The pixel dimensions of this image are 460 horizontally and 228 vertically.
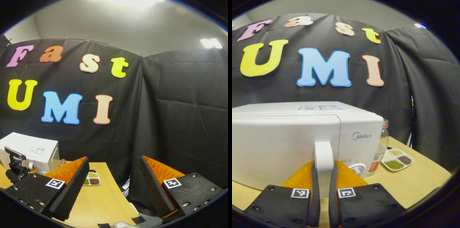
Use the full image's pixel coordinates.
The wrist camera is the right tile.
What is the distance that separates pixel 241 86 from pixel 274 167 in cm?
64.7

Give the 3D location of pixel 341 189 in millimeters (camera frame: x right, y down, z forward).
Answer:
(1, 78, 69)

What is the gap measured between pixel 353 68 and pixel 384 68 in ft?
1.18

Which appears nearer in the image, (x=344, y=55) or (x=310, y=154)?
(x=310, y=154)

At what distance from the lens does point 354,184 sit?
0.08 meters

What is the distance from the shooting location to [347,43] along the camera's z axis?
26.48 inches

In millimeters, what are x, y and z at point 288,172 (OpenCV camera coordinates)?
(-94, 119, 129)

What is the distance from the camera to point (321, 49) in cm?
58.7

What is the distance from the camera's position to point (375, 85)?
79.3 cm

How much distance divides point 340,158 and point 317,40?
0.85 m

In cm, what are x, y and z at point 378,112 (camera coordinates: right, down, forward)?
(27.5, -1.1, 80.6)

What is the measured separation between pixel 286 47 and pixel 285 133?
2.420 ft

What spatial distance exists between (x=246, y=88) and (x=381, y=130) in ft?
2.38

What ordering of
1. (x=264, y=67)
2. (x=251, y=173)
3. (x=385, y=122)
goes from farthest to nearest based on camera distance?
(x=264, y=67) → (x=385, y=122) → (x=251, y=173)

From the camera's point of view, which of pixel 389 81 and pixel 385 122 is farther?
pixel 389 81

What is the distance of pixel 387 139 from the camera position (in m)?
0.29

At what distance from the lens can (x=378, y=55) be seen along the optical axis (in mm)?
819

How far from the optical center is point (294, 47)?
0.50m

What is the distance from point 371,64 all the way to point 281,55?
2.357ft

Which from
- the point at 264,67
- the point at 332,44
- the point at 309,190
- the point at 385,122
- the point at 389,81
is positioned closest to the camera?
the point at 309,190

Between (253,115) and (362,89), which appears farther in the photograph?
(362,89)

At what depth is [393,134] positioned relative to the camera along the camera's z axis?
0.88m

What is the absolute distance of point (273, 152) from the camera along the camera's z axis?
0.12 meters
